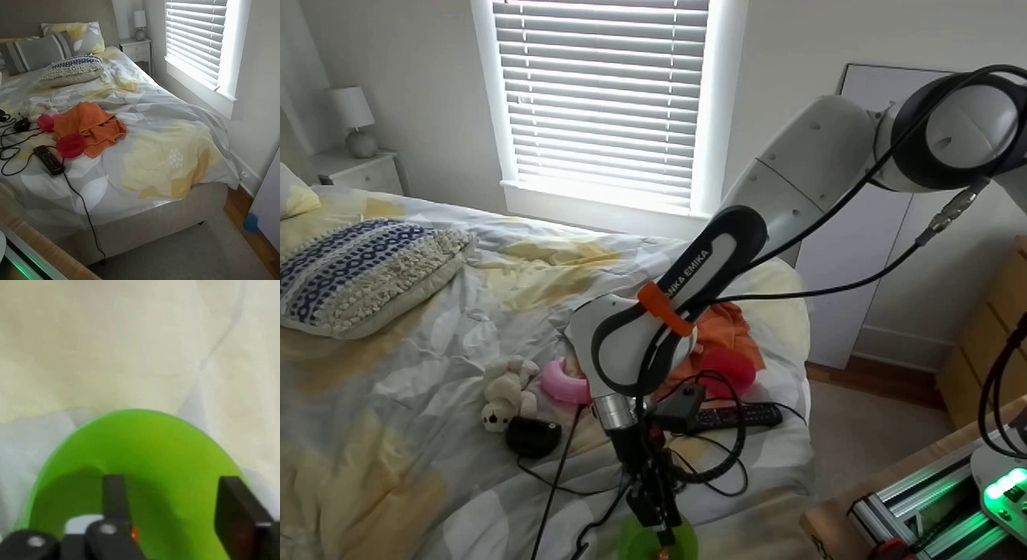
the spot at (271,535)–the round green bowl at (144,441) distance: 10 cm
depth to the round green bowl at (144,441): 22 cm
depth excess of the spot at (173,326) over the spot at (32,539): 17 cm
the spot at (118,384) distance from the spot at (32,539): 15 cm
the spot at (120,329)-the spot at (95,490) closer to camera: the spot at (95,490)
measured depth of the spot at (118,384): 25 cm
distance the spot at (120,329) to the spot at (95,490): 9 cm
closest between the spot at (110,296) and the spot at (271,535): the spot at (271,535)
